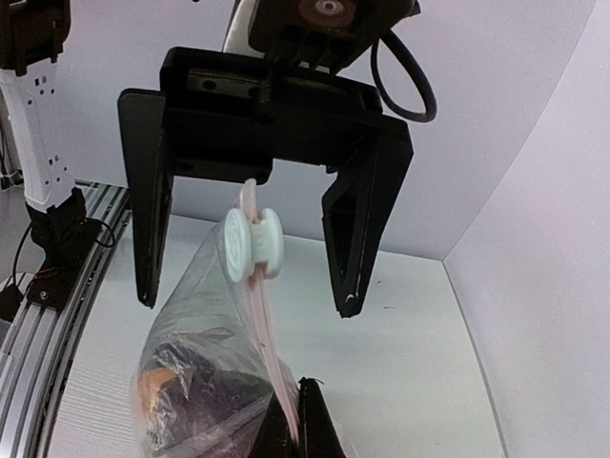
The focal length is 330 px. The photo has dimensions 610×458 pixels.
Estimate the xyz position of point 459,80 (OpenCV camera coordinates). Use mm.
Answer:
(276, -254, 474)

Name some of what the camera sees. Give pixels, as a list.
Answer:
- white zip slider (250, 245)

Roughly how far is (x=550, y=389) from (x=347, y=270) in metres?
0.524

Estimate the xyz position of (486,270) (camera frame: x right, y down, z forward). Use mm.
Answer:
(402, 87, 618)

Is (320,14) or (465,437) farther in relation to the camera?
(465,437)

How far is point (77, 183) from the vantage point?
609 mm

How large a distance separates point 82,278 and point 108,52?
378mm

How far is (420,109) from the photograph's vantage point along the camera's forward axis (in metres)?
0.514

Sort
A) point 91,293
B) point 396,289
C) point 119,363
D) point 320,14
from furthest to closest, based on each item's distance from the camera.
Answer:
point 396,289
point 91,293
point 119,363
point 320,14

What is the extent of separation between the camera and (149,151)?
0.108 m

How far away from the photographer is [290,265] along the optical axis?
618 millimetres

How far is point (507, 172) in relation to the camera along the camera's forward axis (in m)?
0.593

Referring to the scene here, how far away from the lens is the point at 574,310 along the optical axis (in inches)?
15.15

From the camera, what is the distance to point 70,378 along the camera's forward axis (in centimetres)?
34.9

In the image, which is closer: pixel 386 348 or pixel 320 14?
pixel 320 14

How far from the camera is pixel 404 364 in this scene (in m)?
0.513

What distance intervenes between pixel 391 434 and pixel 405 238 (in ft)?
1.421

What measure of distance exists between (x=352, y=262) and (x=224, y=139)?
81 mm
